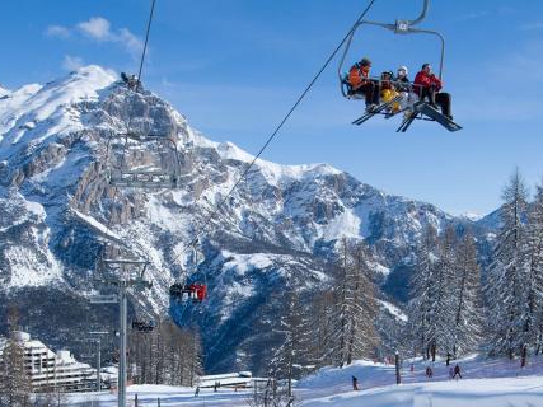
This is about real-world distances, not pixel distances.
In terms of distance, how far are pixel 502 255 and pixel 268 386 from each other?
2227 cm

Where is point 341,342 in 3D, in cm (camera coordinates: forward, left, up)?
(5283, -545, -1084)

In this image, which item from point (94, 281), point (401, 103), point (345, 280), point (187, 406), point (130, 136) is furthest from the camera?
point (345, 280)

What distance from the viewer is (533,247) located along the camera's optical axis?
1756 inches

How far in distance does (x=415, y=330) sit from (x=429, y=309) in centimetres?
238

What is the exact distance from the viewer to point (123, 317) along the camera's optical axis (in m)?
24.3

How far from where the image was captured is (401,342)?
62565 mm

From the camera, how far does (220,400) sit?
4679 centimetres

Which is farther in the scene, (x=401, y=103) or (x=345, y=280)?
(x=345, y=280)

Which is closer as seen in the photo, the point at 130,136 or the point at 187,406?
the point at 130,136

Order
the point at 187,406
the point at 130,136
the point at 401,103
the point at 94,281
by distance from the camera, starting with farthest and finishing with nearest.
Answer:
the point at 187,406 → the point at 94,281 → the point at 130,136 → the point at 401,103

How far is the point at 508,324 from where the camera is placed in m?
45.6

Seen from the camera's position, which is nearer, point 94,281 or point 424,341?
point 94,281

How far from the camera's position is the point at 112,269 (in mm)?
27429

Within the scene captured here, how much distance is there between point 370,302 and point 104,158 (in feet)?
113

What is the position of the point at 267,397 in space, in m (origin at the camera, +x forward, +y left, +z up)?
(29.89, 0.16, -8.51)

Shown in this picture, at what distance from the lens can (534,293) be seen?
44482mm

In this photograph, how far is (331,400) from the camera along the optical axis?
85.1ft

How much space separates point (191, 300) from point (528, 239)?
87.8 ft

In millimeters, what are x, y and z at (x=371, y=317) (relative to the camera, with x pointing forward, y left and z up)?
(54308, -8055, -9119)

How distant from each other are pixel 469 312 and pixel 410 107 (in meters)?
46.2

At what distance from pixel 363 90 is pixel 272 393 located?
21.3 meters

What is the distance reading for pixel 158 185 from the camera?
22391 mm
